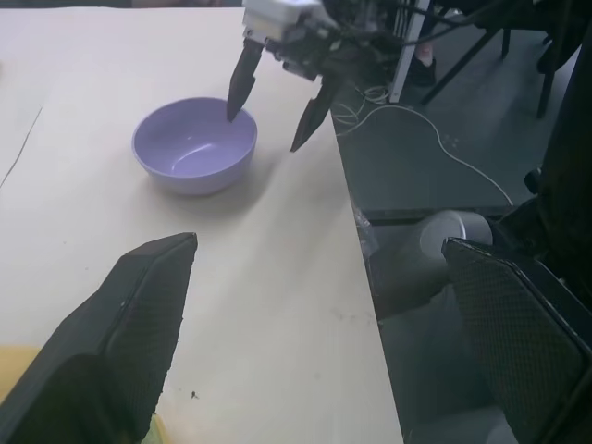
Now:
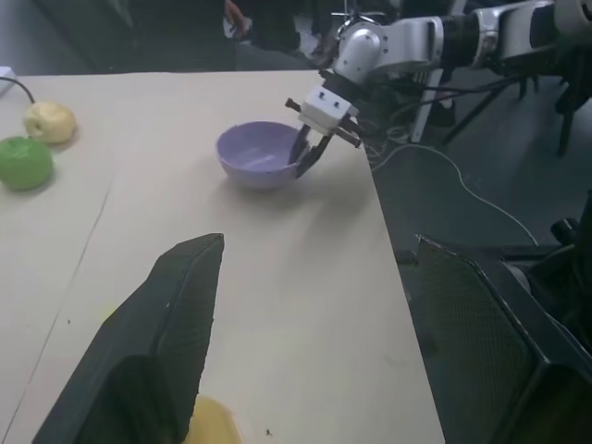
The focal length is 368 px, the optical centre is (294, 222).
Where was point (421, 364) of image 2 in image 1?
[370, 318]
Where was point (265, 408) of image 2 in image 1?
[192, 369]
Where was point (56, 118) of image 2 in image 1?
out of view
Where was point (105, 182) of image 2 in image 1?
[28, 127]
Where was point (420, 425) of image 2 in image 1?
[365, 383]
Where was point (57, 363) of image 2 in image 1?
out of view
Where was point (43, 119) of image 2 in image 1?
out of view
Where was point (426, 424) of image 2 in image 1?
[372, 381]
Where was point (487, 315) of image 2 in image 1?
on the gripper
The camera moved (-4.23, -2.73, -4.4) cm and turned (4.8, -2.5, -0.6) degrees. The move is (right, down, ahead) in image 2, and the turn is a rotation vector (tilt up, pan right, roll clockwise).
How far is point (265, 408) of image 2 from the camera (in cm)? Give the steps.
In image 1: (192, 369)
Lens distortion: small
With the camera's turn undone = (192, 369) rotated by (-4.8, 2.5, 0.6) degrees = (204, 403)
Disparity in x = 204 - 265 = -61 px
Pixels from centre = 204 - 294 = -90 px
Depth = (focal length * move right - pixels from centre * move ahead) / disparity = (368 * (-4.23) - (-90) * (-4.4)) / (-61) = (-1556.64 - 396) / (-61) = -1952.64 / (-61) = 32.0 cm
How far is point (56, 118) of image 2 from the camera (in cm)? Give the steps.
In image 1: out of view, so can't triangulate
Estimated depth ~ 55.7 cm
